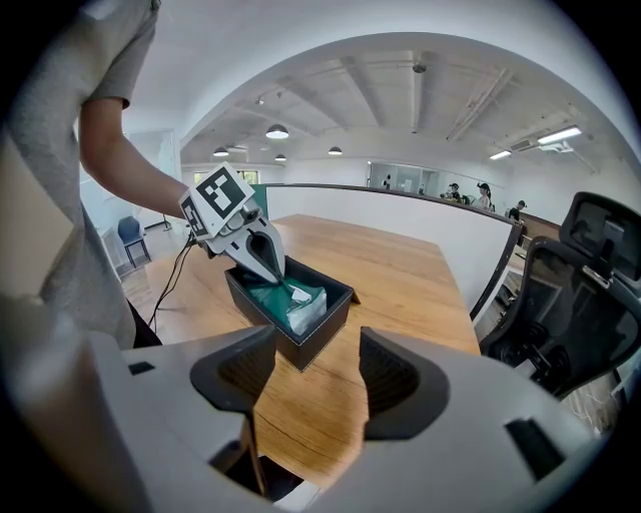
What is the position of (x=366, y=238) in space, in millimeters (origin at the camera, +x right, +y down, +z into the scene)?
(232, -77, 757)

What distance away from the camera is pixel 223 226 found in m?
0.191

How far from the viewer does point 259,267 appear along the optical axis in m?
0.227

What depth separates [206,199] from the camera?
0.509 feet

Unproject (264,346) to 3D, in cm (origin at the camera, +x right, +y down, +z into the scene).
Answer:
(-3.2, 5.3, 7.6)

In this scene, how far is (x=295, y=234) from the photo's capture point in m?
0.756

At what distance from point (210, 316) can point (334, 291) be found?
0.894 feet

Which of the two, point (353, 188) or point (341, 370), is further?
point (353, 188)

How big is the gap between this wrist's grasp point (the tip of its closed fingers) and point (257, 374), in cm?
5.0

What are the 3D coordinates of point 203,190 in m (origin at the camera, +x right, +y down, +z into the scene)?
(-0.144, -0.078, 0.151)

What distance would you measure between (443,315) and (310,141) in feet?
24.264

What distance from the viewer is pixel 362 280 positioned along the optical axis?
0.435 meters

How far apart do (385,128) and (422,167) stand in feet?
6.598

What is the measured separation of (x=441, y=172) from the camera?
4.161m

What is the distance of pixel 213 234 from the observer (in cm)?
16.6

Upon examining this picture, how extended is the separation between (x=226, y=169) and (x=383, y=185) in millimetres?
6597

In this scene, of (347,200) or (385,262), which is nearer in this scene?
(385,262)

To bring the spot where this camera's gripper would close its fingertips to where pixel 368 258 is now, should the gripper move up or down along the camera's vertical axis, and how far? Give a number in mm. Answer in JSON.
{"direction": "up", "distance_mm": 37}

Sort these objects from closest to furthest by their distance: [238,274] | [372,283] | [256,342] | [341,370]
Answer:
[256,342]
[341,370]
[238,274]
[372,283]

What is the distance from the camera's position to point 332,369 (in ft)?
0.675

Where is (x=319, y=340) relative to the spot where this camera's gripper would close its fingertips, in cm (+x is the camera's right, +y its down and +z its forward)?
(0.6, 7.6, 10.2)

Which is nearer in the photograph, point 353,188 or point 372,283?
point 372,283

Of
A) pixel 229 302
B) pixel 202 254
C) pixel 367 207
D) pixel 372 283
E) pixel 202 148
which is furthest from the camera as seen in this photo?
pixel 202 148

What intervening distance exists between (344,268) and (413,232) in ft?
2.041

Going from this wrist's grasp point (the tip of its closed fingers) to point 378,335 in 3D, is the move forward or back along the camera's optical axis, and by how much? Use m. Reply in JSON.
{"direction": "back", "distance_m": 0.031}

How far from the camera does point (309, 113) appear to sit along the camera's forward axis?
3910 mm

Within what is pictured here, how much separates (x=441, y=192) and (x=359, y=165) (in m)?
3.280
